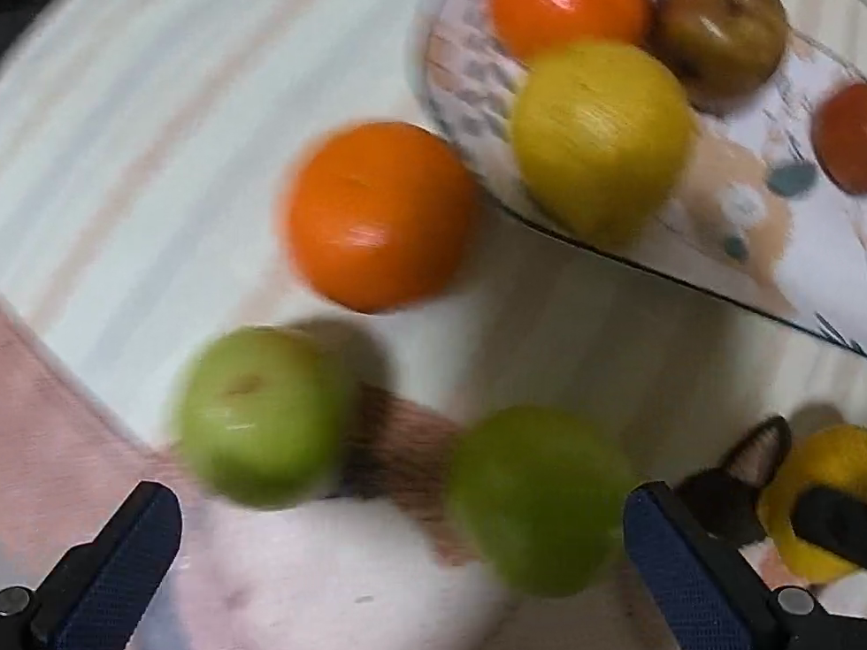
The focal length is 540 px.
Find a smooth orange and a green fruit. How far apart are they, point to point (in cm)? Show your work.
Smooth orange: pixel (383, 202), depth ≈ 15.1 cm
Green fruit: pixel (540, 485), depth ≈ 13.6 cm
Offset across the image ≈ 8.8 cm
Depth offset = 15.1 - 13.6 = 1.5 cm
Distance = sqrt(offset across the image^2 + depth offset^2) = sqrt(8.8^2 + 1.5^2) = 8.9 cm
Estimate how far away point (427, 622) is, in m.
0.173
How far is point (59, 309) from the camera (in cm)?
19.6
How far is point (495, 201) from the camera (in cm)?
17.1
